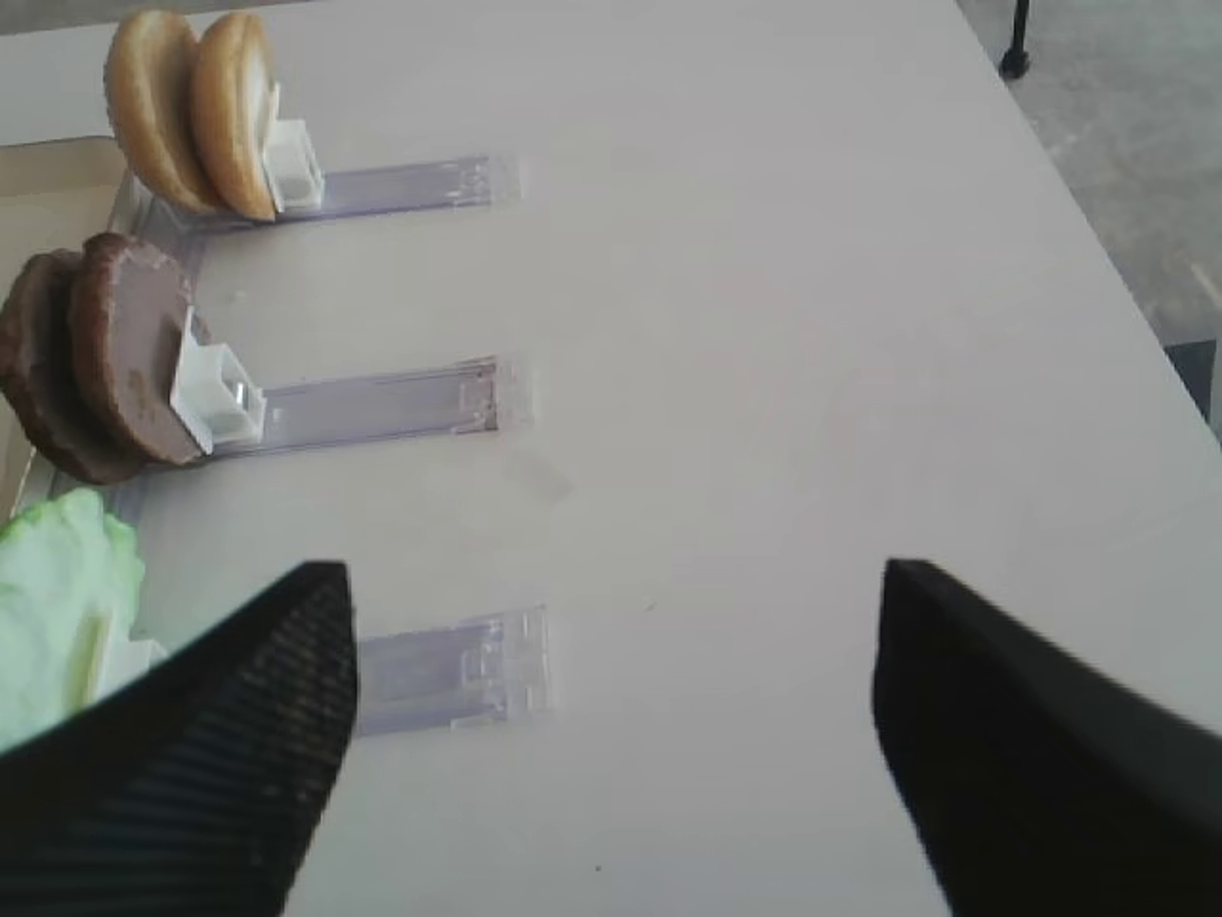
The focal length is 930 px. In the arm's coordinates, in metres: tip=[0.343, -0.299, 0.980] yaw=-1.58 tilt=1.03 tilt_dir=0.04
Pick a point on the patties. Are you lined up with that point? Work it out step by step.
Patties: at (96, 365)
Spot straight below the gripper: (660, 913)
Offset right in the image: about -0.184 m
Offset up in the image: about 0.156 m
Image right, in the arm's axes = (cos(yaw), sin(yaw)) = (cos(-1.58), sin(-1.58)) = (-0.009, -1.000)
Image up, in the arm's axes = (-sin(yaw), cos(yaw)) = (1.000, -0.009)
Move = offset right * image right + offset up * image up = -0.184 * (-0.009, -1.000) + 0.156 * (1.000, -0.009) = (0.158, 0.183) m
New position = tip + move = (0.343, -0.299) + (0.158, 0.183) = (0.501, -0.116) m
Distance to move = sqrt(0.158^2 + 0.183^2) = 0.242 m
Lined up (within 0.02 m)? 0.242 >= 0.02, so no
